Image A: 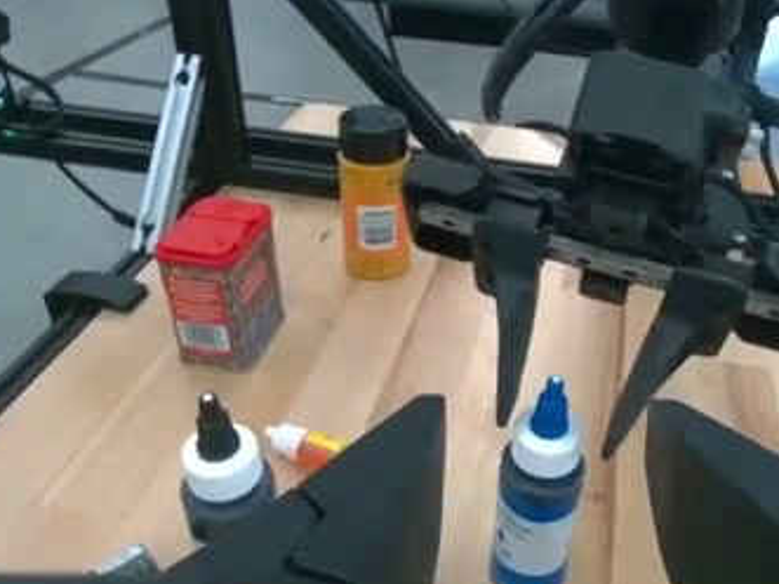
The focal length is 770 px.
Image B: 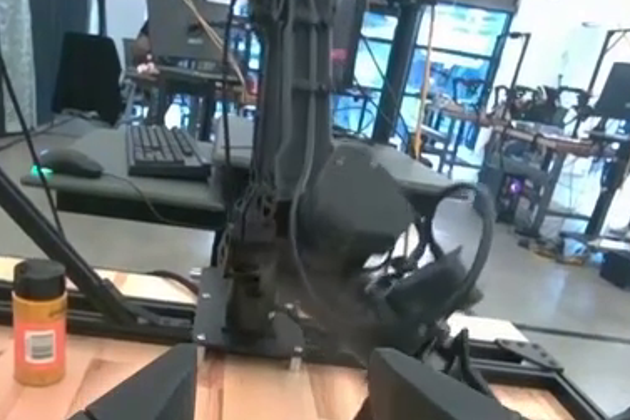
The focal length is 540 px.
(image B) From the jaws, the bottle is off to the left as seen in the photo.
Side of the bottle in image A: right.
